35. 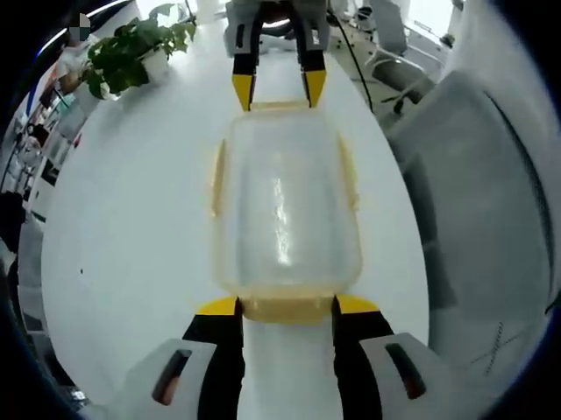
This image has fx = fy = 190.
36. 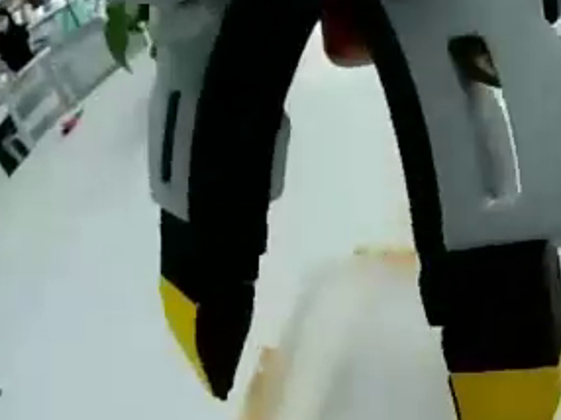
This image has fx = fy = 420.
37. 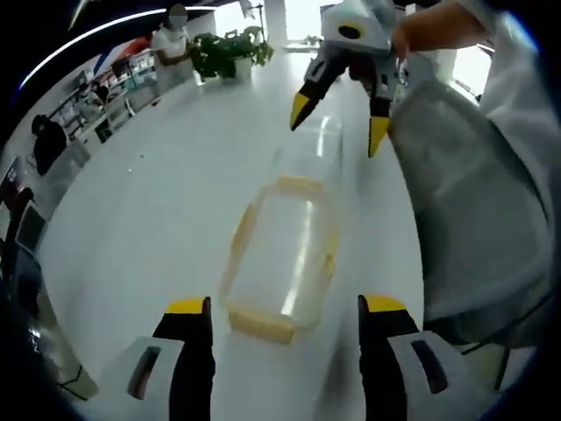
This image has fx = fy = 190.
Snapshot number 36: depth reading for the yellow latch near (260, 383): 0.247 m
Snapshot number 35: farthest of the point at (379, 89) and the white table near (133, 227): the point at (379, 89)
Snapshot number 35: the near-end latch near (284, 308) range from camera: 0.111 m
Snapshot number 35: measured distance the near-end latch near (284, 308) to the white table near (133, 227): 0.254 m
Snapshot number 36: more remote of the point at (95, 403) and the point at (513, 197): the point at (95, 403)
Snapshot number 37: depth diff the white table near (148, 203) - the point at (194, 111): -0.228 m
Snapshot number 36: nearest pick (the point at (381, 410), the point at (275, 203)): the point at (381, 410)
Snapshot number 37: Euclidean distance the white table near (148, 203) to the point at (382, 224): 0.371 m
